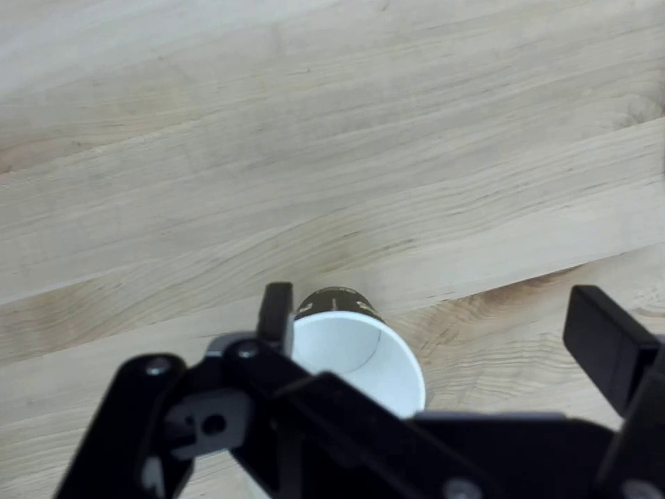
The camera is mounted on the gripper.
Camera-to-spot at (572, 293) range (mm)?

154 mm.

Estimate the real-world distance between the spot at (572, 293) and the spot at (101, 326). I need it in mm.

319 mm.

Where along the depth axis is the spot at (16, 386), counting from the camera (mm)?

370 mm.

The spot at (508, 334) is how far from the camera (mm)?

366 mm.

How far is the spot at (46, 144) beyond the spot at (138, 461) as seen from the camera (mm)?

259 mm.

Along the viewing direction, how far away is the spot at (101, 326) (mm)?

363 mm.

